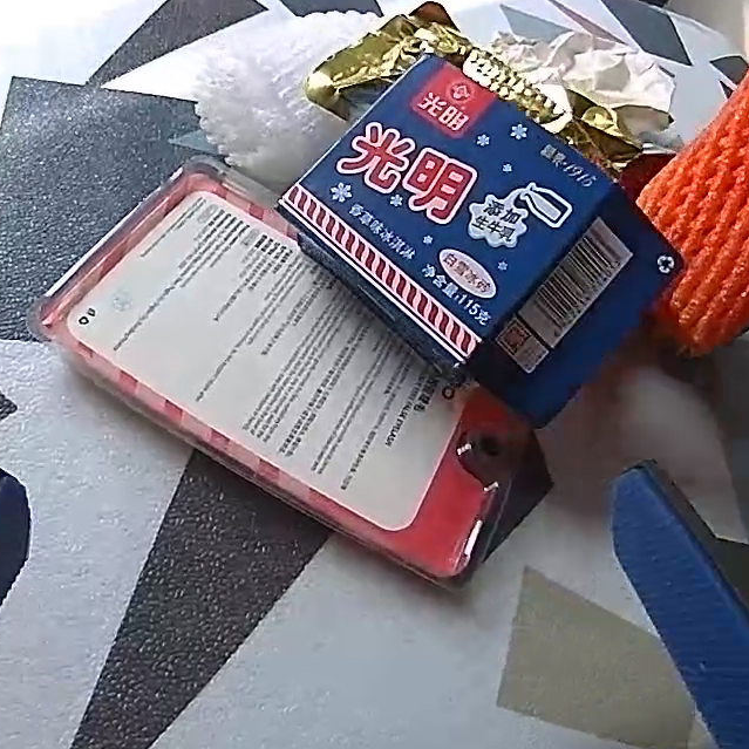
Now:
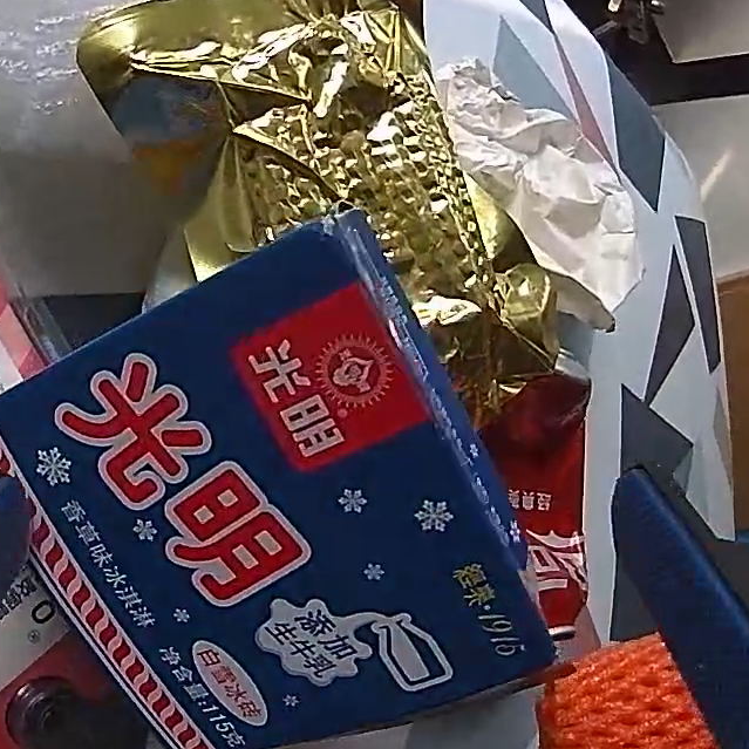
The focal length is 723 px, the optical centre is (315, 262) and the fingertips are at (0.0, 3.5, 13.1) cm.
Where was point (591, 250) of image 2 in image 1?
[634, 91]
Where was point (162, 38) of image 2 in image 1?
[341, 72]
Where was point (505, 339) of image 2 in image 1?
[601, 142]
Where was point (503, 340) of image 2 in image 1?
[600, 143]
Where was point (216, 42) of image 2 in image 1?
[365, 66]
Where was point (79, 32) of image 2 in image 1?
[301, 88]
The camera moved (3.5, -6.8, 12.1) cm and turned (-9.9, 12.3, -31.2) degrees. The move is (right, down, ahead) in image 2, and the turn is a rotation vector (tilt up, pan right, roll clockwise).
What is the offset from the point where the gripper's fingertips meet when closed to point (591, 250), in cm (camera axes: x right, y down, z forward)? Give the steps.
Same point in image 1: (634, 91)
Lens distortion: large, but it has little effect on this depth
Without the rotation = (634, 91) rotated by (9.9, -12.3, 31.2) degrees = (548, 124)
Shift in y = 124 - 250 = -126 px
Pixels from centre = 124 - 262 = -138 px
Depth = (focal length * move down - pixels from centre * move ahead) / shift = (723 * (-6.8) - (-138) * 12.1) / (-126) = (-4916.4 - (-1669.8)) / (-126) = -3246.6 / (-126) = 25.8 cm
Right of the camera ~ 10.4 cm
Down from the camera ~ -0.5 cm
From the fingertips = (right, down, depth) - fingertips = (10.4, -0.5, 25.8) - (0.0, 3.5, 13.1) = (10.4, -4.0, 12.7) cm
Would the fingertips close on that exact spot? no
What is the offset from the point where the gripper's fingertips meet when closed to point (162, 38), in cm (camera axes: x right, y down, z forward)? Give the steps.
Same point in image 1: (341, 72)
Lens distortion: too large to triangulate
Estimated depth ~ 14.6 cm
Right of the camera ~ -3.3 cm
Down from the camera ~ -4.8 cm
From the fingertips = (right, down, depth) - fingertips = (-3.3, -4.8, 14.6) - (0.0, 3.5, 13.1) = (-3.3, -8.3, 1.5) cm
Would the fingertips close on that exact spot? no
